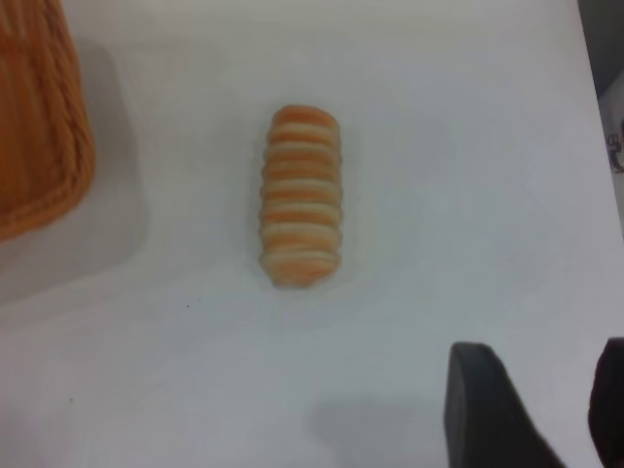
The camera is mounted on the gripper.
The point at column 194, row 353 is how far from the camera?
Approx. 17.4 in.
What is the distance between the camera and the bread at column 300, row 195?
Approx. 17.4 in.
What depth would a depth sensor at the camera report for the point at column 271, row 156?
Approx. 18.0 in.
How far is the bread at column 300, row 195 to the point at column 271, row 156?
Approx. 1.7 in.
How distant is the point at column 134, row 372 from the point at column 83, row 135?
Approx. 6.8 in.
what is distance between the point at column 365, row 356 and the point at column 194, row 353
Approx. 5.0 in.
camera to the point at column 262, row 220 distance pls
Approx. 17.6 in.
